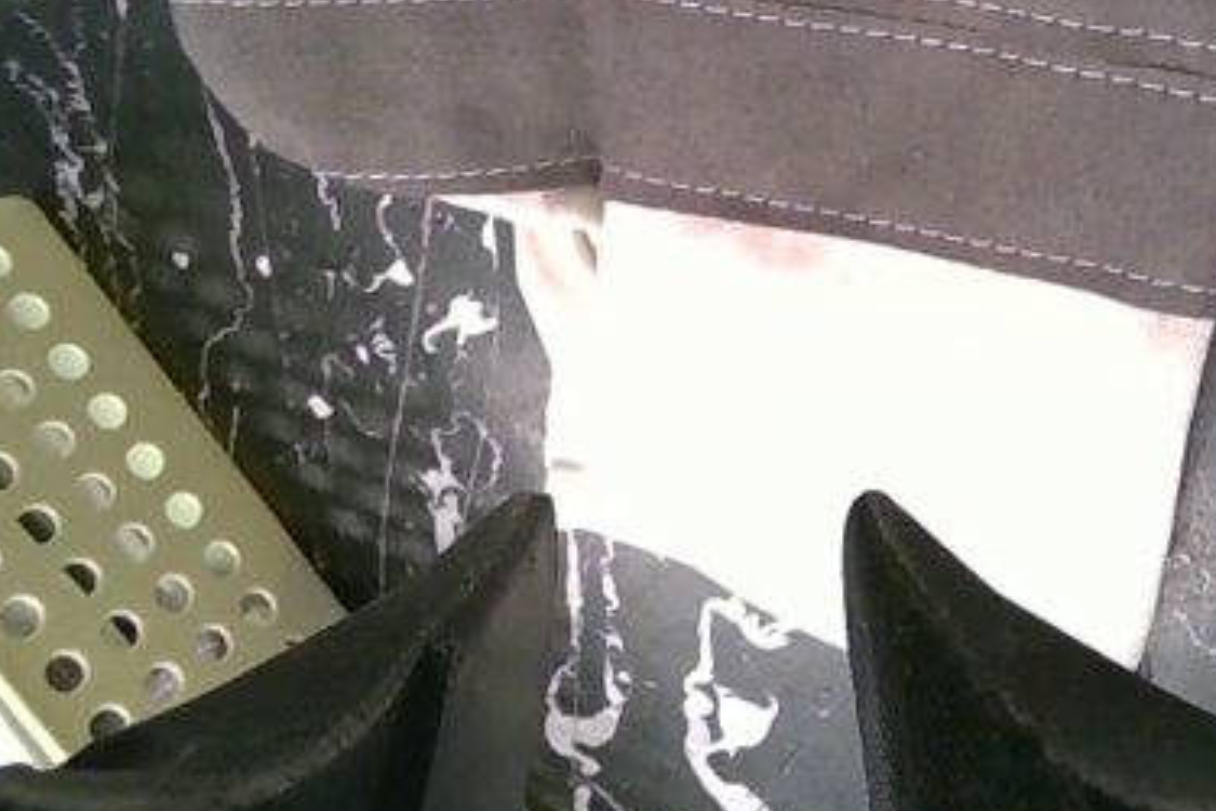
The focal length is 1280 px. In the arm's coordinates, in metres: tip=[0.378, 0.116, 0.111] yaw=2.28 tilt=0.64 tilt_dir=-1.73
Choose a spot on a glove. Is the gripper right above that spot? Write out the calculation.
Glove: at (854, 79)
Going straight down, the gripper lands at: (923, 293)
Offset right in the image: about -0.012 m
Offset up in the image: about 0.037 m
Image right, in the arm's axes = (cos(yaw), sin(yaw)) = (cos(2.28), sin(2.28)) = (-0.651, 0.759)
Image up, in the arm's axes = (-sin(yaw), cos(yaw)) = (-0.759, -0.651)
Move = offset right * image right + offset up * image up = -0.012 * (-0.651, 0.759) + 0.037 * (-0.759, -0.651) = (-0.020, -0.033) m
New position = tip + move = (0.378, 0.116) + (-0.020, -0.033) = (0.358, 0.083) m
Distance to move = sqrt((-0.020)^2 + (-0.033)^2) = 0.039 m
Lined up (within 0.02 m)? 0.039 >= 0.02, so no
